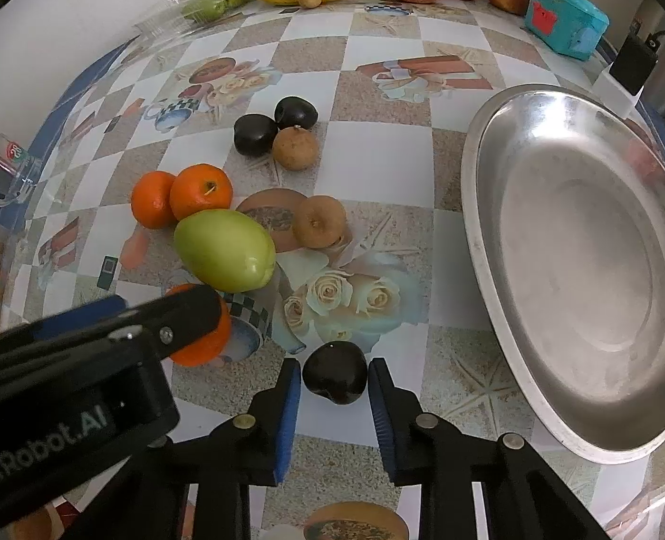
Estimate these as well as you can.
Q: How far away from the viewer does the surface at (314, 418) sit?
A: I'd say 12.5cm.
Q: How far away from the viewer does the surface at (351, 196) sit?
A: I'd say 15.6cm.
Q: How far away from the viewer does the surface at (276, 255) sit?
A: I'd say 15.2cm.
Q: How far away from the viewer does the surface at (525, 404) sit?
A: I'd say 11.1cm.
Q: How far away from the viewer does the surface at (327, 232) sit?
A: I'd say 13.3cm.
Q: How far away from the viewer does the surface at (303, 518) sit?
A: I'd say 10.6cm.
